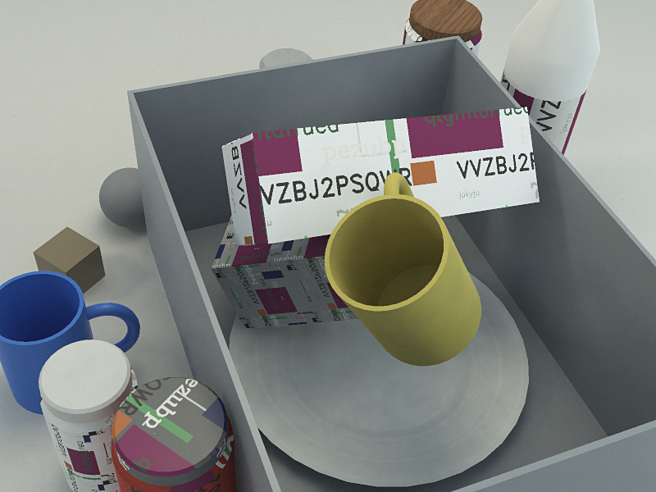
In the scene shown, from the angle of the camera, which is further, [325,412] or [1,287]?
[325,412]

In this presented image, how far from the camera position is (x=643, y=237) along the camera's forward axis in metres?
0.818

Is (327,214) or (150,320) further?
(150,320)

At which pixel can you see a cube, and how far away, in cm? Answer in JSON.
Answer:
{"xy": [71, 258], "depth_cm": 69.9}

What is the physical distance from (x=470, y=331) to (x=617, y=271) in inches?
5.20

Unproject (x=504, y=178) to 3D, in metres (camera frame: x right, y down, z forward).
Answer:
(0.133, -0.051, 0.614)

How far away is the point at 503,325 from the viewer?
70.6 centimetres

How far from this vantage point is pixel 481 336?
2.299 ft

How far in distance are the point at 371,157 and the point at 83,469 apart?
0.289m

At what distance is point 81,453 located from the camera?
1.753 ft

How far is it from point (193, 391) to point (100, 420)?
6.8 cm

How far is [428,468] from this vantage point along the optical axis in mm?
607

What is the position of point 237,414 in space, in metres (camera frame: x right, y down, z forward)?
(-0.053, 0.099, 0.481)

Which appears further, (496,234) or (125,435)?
(496,234)

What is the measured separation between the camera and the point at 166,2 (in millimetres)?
1071

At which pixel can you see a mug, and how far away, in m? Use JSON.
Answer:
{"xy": [396, 268], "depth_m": 0.579}

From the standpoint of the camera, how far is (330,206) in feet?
1.814

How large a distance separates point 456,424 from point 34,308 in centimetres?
34.5

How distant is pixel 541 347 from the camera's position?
2.329 feet
